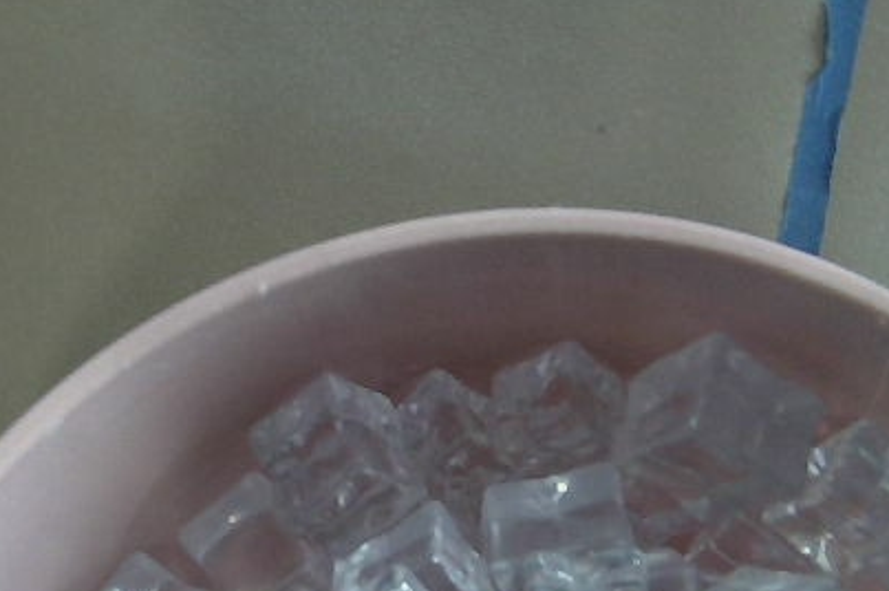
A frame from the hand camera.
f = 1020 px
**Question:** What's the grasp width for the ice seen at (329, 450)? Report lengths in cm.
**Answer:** 2.5

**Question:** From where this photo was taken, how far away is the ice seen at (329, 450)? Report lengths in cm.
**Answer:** 18.6

